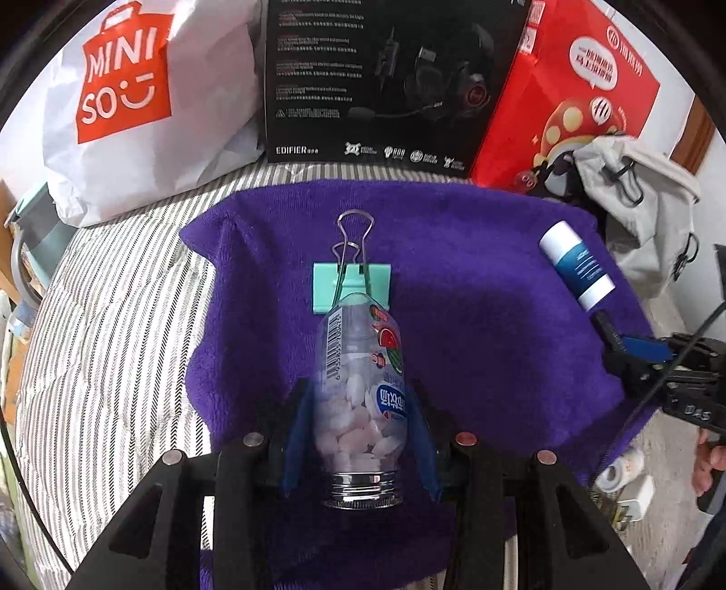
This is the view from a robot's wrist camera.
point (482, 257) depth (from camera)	191 mm
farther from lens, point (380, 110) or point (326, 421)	Point (380, 110)
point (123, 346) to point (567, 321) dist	316 mm
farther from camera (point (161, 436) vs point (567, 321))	Point (567, 321)
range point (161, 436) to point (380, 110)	285 mm
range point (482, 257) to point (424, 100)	148 mm
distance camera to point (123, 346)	129 mm
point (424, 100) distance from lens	186 mm
